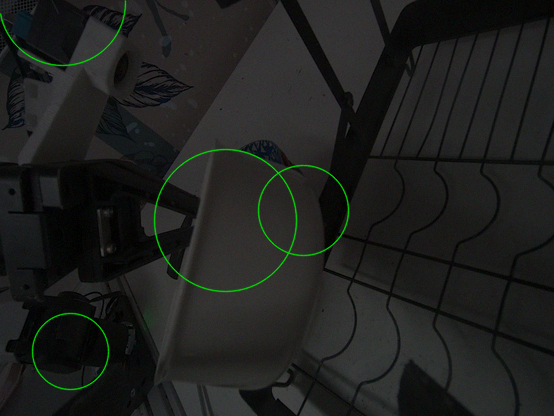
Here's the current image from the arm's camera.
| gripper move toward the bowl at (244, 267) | 0 cm to the left, then 3 cm up, then 1 cm forward |
